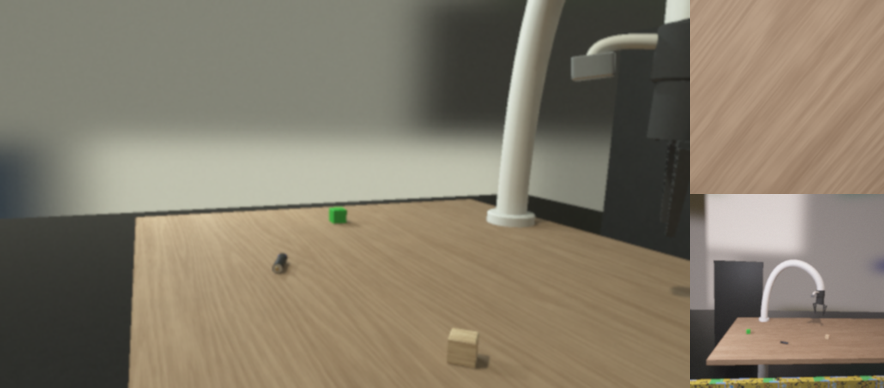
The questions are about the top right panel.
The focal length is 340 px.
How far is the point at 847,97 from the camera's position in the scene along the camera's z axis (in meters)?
0.252

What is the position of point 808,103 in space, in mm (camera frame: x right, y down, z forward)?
(16, 5, 251)

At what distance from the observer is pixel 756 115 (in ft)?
0.825

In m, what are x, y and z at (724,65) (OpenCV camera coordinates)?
(-0.045, -0.023, 0.245)

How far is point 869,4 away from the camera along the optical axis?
0.797ft

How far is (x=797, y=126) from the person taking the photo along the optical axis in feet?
0.832

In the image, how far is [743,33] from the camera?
0.242m

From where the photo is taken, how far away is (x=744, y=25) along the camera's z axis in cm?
24.2

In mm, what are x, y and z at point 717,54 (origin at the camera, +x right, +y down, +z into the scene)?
(-50, -31, 244)

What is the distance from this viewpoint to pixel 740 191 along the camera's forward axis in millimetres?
259

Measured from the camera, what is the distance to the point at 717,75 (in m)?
0.246

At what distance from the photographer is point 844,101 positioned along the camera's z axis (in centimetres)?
25.2
